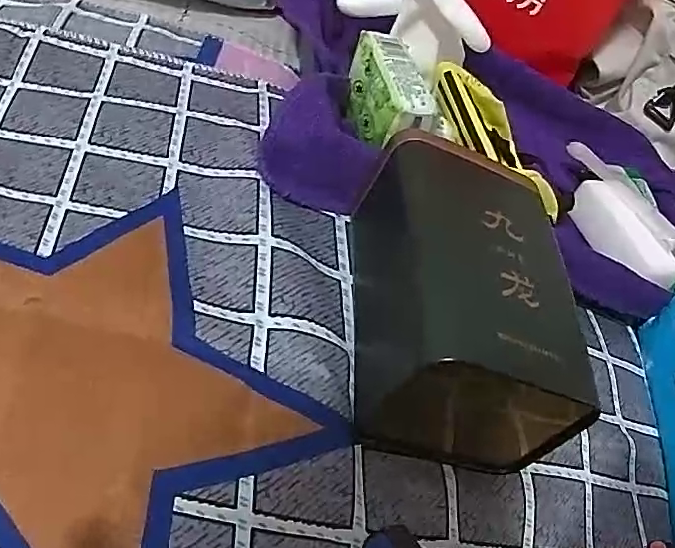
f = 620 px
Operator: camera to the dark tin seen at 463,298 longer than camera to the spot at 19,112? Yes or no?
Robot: No.
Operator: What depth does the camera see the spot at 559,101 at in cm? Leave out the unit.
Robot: 48.2
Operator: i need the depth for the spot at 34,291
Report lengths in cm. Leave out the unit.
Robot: 19.8
